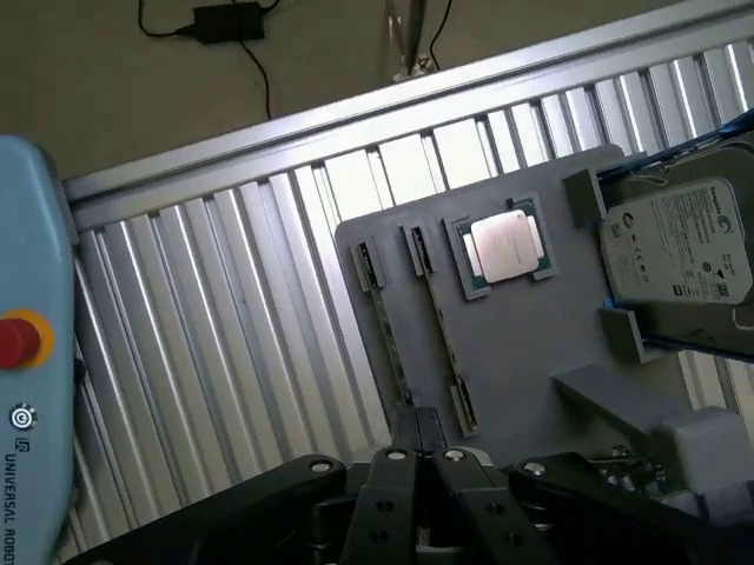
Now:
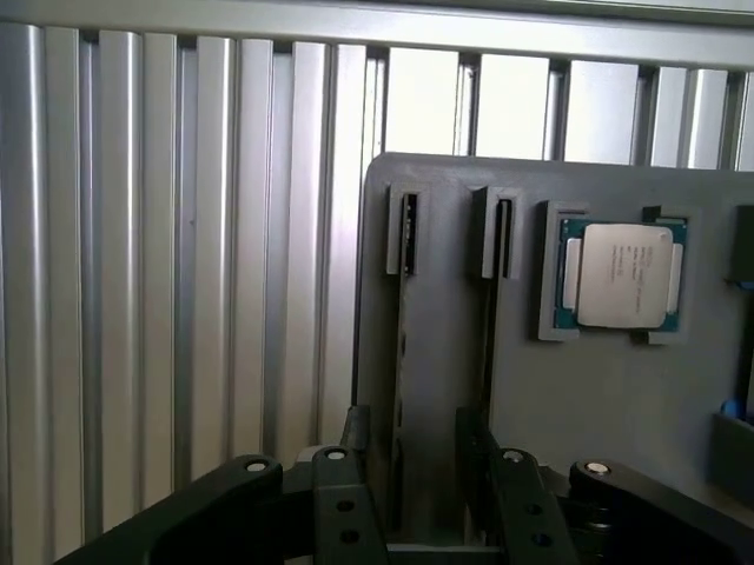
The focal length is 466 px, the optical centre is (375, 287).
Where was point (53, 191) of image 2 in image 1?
[160, 309]
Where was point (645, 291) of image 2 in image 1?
[519, 250]
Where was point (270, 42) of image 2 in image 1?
[255, 183]
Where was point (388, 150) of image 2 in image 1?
[343, 220]
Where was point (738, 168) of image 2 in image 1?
[558, 155]
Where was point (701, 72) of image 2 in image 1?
[513, 107]
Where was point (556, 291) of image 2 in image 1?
[468, 268]
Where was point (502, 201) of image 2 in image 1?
[413, 230]
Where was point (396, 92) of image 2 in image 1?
[336, 184]
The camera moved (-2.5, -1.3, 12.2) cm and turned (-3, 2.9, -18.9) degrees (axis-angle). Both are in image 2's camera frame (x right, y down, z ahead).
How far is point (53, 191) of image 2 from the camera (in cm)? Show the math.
Match in image 1: (160, 309)
Lens distortion: small
With the camera's turn undone = (160, 309) rotated by (3, -2.9, 18.9) degrees = (139, 209)
Disparity in x = 139 - 53 = 86 px
Pixels from centre = 139 - 375 = -236 px
Depth = (focal length × move right - pixels from centre × move ahead) / disparity = (466 × (-2.5) - (-236) × 12.2) / 86 = (-1165 - (-2879.2)) / 86 = 1714.2 / 86 = 19.9 cm
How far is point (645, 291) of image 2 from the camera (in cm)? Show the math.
Match in image 1: (519, 250)
Lens distortion: small
With the camera's turn undone = (519, 250) rotated by (3, -2.9, 18.9) degrees = (502, 271)
Disparity in x = 502 - 645 = -143 px
Pixels from centre = 502 - 375 = 127 px
Depth = (focal length × move right - pixels from centre × move ahead) / disparity = (466 × (-2.5) - 127 × 12.2) / (-143) = (-1165 - 1549.4) / (-143) = -2714.4 / (-143) = 19.0 cm
